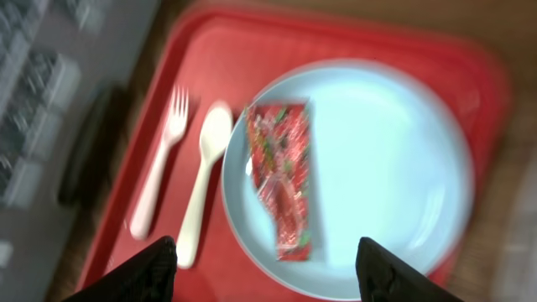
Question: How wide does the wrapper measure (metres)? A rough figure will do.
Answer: In reality, the wrapper is 0.05 m wide.

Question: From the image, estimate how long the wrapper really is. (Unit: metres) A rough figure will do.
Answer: The real-world length of the wrapper comes to approximately 0.14 m.

